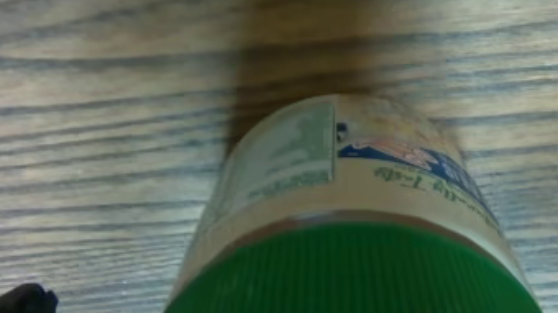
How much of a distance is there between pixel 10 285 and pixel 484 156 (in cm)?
14.0

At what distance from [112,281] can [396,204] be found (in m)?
0.108

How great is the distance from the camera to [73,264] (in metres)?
0.162

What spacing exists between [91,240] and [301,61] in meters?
0.079

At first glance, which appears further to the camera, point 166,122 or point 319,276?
point 166,122

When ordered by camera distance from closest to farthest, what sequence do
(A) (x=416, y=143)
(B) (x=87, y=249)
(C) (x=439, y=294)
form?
(C) (x=439, y=294) → (A) (x=416, y=143) → (B) (x=87, y=249)

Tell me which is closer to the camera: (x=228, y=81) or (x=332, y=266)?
(x=332, y=266)

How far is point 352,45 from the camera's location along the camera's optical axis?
5.00 inches

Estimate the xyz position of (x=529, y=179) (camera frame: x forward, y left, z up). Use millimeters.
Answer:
(138, -68, -6)

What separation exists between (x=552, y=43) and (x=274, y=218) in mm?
86

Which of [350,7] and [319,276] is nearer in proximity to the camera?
[319,276]

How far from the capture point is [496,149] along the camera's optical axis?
0.444 ft

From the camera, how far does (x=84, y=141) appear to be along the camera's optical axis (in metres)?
0.144

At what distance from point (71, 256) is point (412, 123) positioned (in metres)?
0.104

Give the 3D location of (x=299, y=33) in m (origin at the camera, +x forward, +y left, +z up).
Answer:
(0.127, -0.005, 0.030)

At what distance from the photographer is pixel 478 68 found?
0.415 feet

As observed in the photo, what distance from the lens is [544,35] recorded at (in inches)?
4.78

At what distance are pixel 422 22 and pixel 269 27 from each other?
0.037 meters

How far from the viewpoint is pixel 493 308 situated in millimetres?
69

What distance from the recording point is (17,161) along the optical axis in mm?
149

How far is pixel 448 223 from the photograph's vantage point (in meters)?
0.081

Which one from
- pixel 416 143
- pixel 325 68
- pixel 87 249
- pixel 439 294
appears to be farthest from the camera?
pixel 87 249

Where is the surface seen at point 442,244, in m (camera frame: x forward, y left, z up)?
(0.076, -0.024, -0.013)
